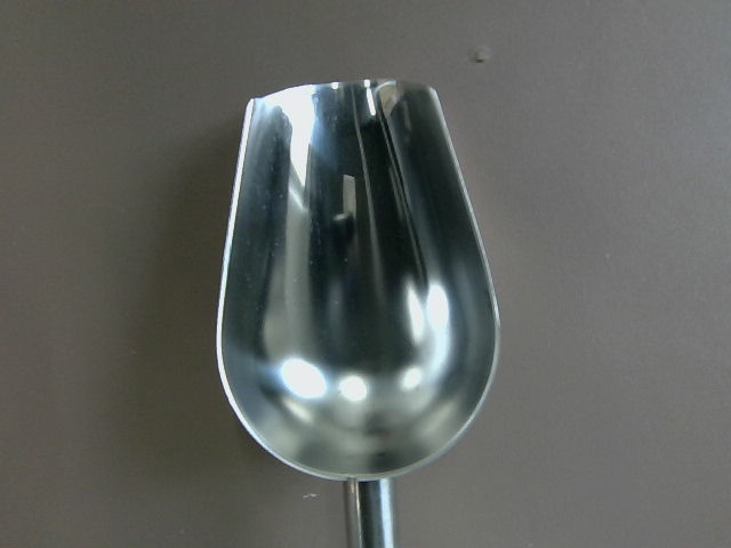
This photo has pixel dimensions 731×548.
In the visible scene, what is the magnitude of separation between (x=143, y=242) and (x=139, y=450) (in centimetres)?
9.2

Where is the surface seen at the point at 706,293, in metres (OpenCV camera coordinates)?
(0.144, 0.009, 0.223)

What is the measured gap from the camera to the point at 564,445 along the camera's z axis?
0.23 m

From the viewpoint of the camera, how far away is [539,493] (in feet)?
0.75

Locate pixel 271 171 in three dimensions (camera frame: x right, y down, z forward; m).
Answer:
(-0.037, -0.039, 0.206)

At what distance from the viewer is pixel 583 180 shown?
22.1cm

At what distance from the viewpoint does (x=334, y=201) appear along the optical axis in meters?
0.21

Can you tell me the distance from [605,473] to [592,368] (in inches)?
1.84

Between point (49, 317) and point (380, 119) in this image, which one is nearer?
point (380, 119)

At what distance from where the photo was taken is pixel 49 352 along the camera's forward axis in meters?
0.23

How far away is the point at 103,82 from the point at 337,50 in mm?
100

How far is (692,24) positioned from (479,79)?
0.09 meters

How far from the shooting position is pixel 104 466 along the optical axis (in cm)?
23.4

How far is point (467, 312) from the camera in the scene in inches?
8.27

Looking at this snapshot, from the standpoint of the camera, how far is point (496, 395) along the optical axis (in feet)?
0.75

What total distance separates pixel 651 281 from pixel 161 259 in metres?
0.21

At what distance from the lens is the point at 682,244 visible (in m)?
0.22

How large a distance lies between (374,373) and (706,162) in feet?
0.54

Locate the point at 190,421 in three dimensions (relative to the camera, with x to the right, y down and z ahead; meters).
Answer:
(-0.077, 0.066, 0.232)
